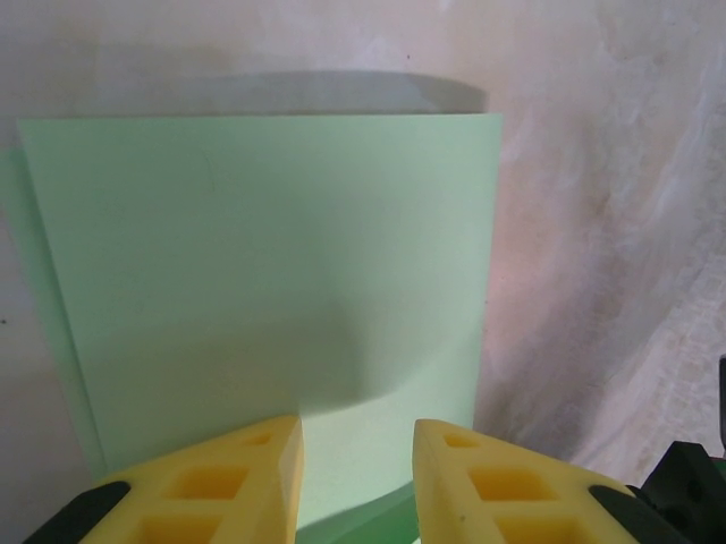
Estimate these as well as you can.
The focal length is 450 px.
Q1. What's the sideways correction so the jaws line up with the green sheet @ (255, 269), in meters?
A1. left: 0.018 meters

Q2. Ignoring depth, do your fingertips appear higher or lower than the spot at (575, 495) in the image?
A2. higher

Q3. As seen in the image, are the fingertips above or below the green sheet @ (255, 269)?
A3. below

